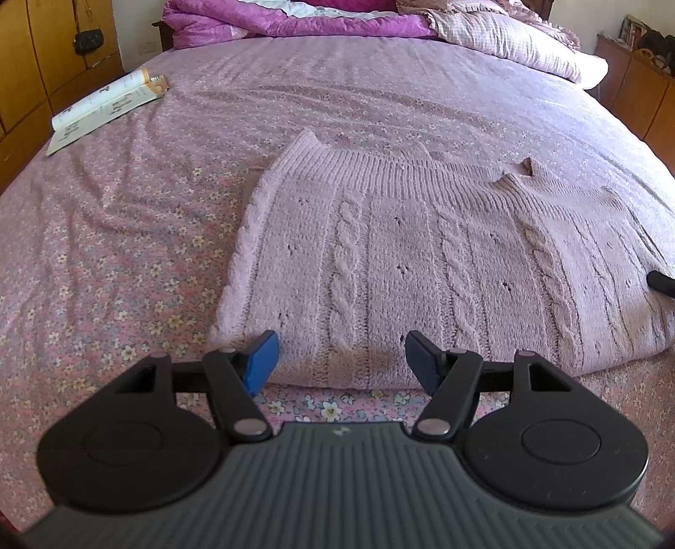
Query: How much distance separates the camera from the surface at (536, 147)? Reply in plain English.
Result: The z-distance from the camera to the surface at (536, 147) is 15.2 inches.
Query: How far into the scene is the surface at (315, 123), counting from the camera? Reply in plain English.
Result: The distance from the camera to the surface at (315, 123) comes out to 15.1 inches.
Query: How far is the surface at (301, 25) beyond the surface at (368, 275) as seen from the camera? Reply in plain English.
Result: The range offset of the surface at (301, 25) beyond the surface at (368, 275) is 24.6 inches.
